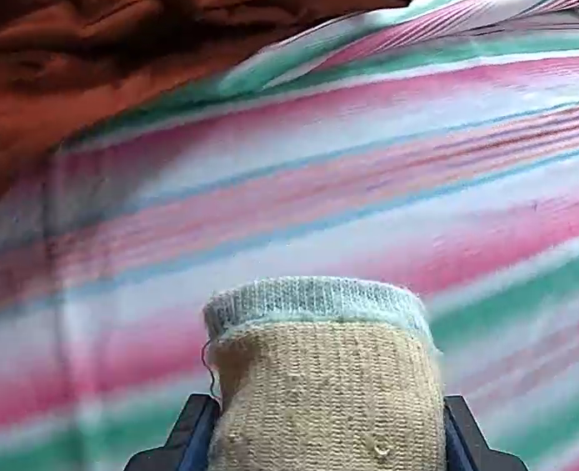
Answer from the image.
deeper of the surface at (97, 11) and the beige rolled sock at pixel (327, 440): the surface at (97, 11)
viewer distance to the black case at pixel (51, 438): black case not found
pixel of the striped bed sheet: (411, 148)
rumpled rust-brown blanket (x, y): (77, 40)
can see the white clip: no
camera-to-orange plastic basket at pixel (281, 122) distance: no orange plastic basket visible
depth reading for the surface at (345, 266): 6.6 inches
